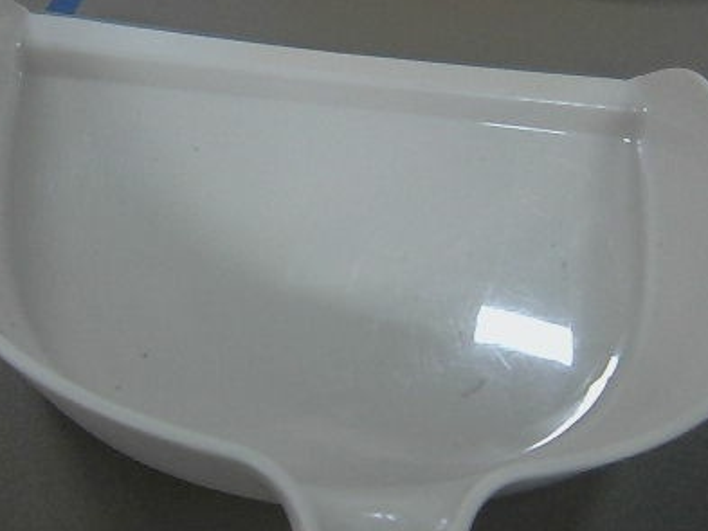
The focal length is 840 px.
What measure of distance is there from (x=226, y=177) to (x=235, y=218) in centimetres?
1.5

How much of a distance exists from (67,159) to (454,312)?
126 mm

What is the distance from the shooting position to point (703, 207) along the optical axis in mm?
253

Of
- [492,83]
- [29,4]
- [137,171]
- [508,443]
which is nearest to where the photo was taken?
[508,443]

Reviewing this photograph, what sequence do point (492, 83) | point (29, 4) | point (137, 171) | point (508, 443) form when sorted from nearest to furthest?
point (508, 443), point (137, 171), point (492, 83), point (29, 4)

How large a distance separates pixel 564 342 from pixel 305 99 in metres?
0.111

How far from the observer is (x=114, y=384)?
0.225 m

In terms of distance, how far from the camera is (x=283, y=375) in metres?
0.235

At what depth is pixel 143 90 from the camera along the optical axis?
10.47 inches

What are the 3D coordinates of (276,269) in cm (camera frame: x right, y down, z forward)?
(-2.3, 0.1, 24.8)

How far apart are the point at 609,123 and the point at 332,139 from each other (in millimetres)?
93

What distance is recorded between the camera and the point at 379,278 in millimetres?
250

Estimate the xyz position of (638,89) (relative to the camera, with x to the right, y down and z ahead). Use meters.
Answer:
(0.095, -0.059, 0.282)

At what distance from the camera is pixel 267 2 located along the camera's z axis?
0.312 metres

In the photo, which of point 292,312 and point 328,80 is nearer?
point 292,312

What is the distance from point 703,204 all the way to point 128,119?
0.178m

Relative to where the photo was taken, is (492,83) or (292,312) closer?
(292,312)

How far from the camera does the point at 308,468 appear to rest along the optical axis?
8.72 inches

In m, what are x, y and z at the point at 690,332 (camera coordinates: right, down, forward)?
(0.091, 0.018, 0.234)

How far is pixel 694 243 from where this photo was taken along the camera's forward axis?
250 millimetres

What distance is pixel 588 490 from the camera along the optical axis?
0.232 meters

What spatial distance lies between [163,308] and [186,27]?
0.117 m

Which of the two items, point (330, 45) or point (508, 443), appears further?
point (330, 45)
